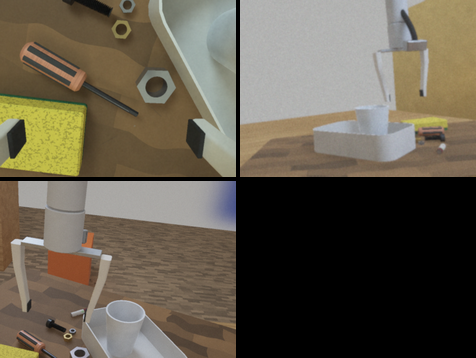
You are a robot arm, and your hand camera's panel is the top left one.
Up or down, and how much, to bring the fingers in line with the tray in the wrist camera picture in centimetres?
Go 6 centimetres up.

How far ahead along the tool axis is the nut at (159, 94) from the TCP in centimetres?
Something like 9 centimetres.

In the wrist view, how should the gripper be shifted to sit in line with the screwdriver in centimetres?
Shift it 4 centimetres to the left and 2 centimetres up.

Up or down, in the image from the gripper's camera, to point the fingers at the sponge?
Down, toward the sponge.

How far to the left or right of where the gripper is pointing is the sponge in centimetres?
Best guess: 6 centimetres to the left.

Q: lateral offset of the tray from the end effector's fingertips. (in centimetres)
About 8 centimetres to the right, I think.

